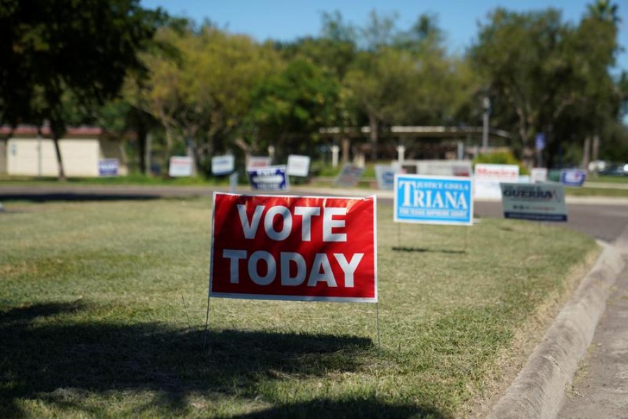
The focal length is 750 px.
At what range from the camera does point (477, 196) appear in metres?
27.7

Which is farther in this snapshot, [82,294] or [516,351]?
[82,294]

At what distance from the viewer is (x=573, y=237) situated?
1598cm

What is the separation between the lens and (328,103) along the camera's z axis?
145ft

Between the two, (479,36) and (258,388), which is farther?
(479,36)

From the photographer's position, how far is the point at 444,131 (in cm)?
5950

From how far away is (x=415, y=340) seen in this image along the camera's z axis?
6.42 metres

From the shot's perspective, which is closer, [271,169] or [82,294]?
[82,294]

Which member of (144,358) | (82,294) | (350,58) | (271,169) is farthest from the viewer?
(350,58)

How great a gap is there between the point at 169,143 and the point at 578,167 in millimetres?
44783

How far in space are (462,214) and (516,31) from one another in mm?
35236

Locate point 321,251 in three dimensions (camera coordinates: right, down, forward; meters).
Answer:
(0.06, 0.33, 5.93)

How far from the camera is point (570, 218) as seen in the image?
21.8 metres

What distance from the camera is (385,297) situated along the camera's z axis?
8.41 meters

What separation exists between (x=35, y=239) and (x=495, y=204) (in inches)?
678

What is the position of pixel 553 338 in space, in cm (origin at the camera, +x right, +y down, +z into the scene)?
(223, 120, 699)

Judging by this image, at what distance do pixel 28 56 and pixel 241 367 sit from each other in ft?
58.8

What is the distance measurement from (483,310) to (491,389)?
106 inches

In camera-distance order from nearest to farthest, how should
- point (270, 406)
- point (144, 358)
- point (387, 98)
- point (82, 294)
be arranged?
1. point (270, 406)
2. point (144, 358)
3. point (82, 294)
4. point (387, 98)

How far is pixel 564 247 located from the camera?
1403cm

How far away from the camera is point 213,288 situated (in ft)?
19.7

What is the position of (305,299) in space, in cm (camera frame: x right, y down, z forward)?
(-6, 71, 592)

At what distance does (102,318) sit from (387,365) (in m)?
2.91
